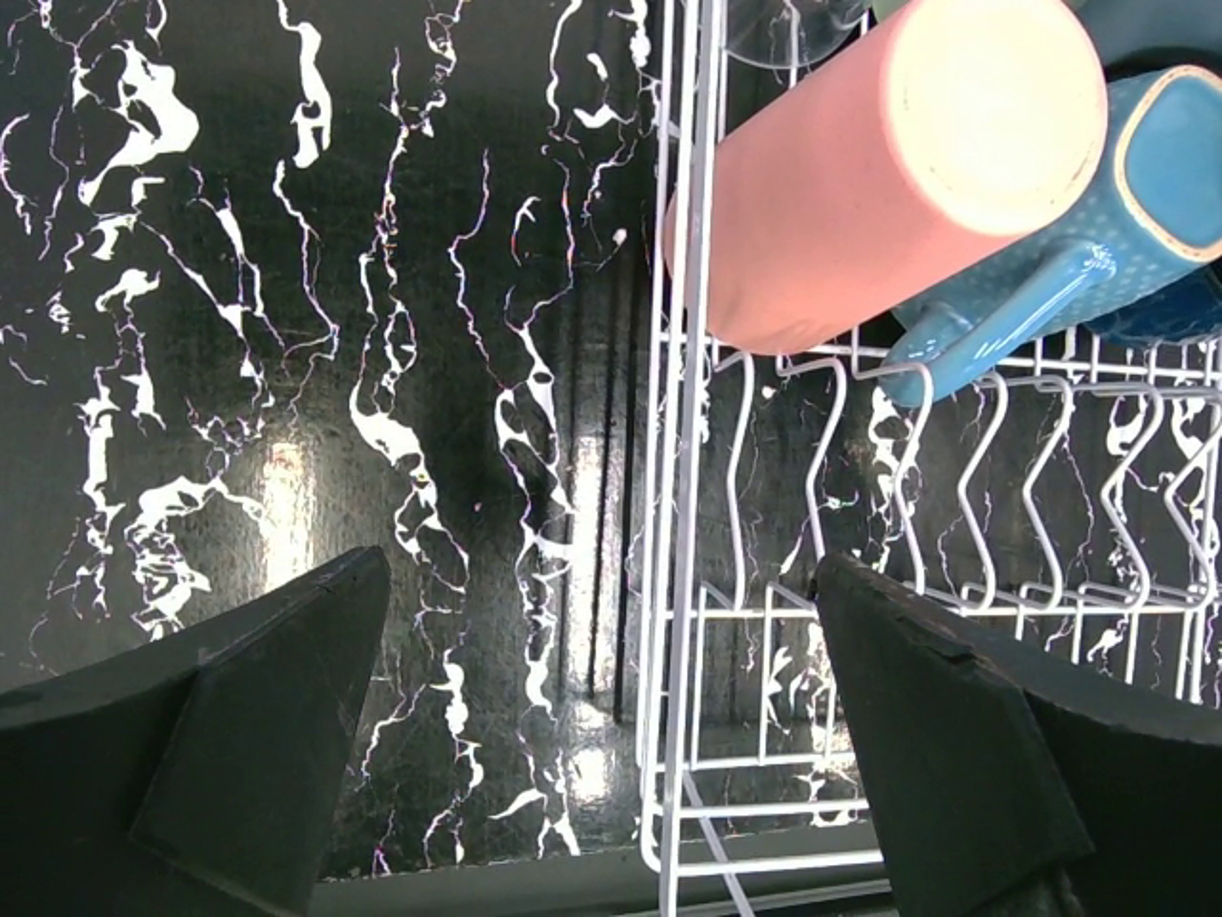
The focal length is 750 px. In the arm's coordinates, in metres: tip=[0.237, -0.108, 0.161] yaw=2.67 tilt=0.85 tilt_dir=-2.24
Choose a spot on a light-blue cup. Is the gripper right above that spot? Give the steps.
Light-blue cup: pixel (1142, 228)
Going straight down, the gripper lands at: (520, 499)
Error right in the image ≈ 0.159 m
Error up in the image ≈ 0.086 m
Image right, in the arm's axes = (cos(yaw), sin(yaw)) = (cos(2.67), sin(2.67)) = (-0.891, 0.454)
Image up, in the arm's axes = (-sin(yaw), cos(yaw)) = (-0.454, -0.891)
Move = error right * image right + error up * image up = 0.159 * (-0.891, 0.454) + 0.086 * (-0.454, -0.891) = (-0.181, -0.004) m
Goal = tip + move = (0.237, -0.108) + (-0.181, -0.004) = (0.056, -0.112) m
Length of the move = sqrt((-0.181)^2 + (-0.004)^2) = 0.181 m
Lined up (within 0.02 m)? 0.181 >= 0.02, so no
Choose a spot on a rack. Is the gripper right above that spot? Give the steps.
Rack: pixel (739, 717)
Going straight down, the gripper lands at: (520, 499)
Error right in the image ≈ 0.096 m
Error up in the image ≈ -0.096 m
Image right, in the arm's axes = (cos(yaw), sin(yaw)) = (cos(2.67), sin(2.67)) = (-0.891, 0.454)
Image up, in the arm's axes = (-sin(yaw), cos(yaw)) = (-0.454, -0.891)
Move = error right * image right + error up * image up = 0.096 * (-0.891, 0.454) + (-0.096) * (-0.454, -0.891) = (-0.042, 0.129) m
Goal = tip + move = (0.237, -0.108) + (-0.042, 0.129) = (0.195, 0.021) m
Length of the move = sqrt((-0.042)^2 + 0.129^2) = 0.136 m
Lined up (within 0.02 m)? 0.136 >= 0.02, so no
